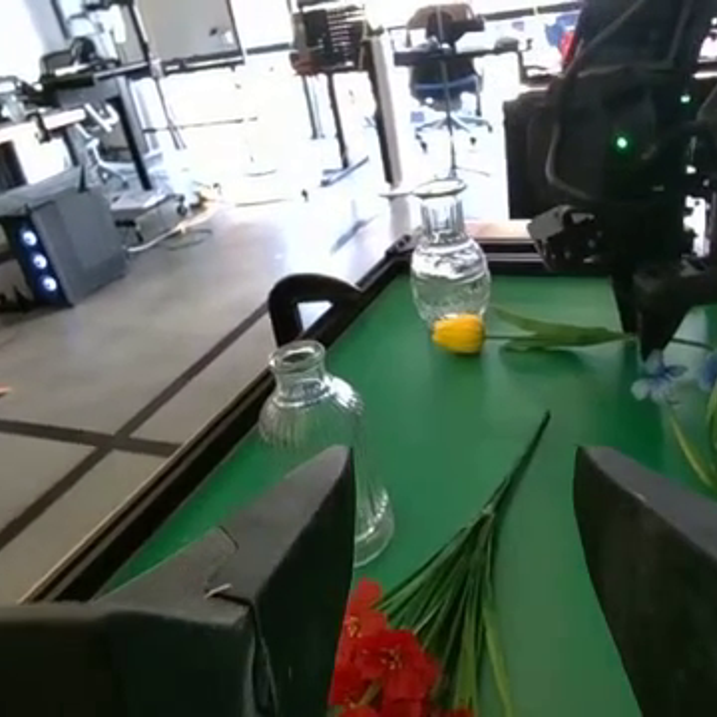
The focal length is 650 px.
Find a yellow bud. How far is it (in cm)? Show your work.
Location: (457, 333)
Endpoints: (431, 333), (482, 333)
Apparent size = 482 - 431 = 51 px
True size: about 4.6 cm
Depth = focal length * true size / apparent size = 650 * 4.6 / 51 = 58.6 cm
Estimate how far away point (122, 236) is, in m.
3.903
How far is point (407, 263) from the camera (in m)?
0.755
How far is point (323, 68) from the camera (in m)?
4.028
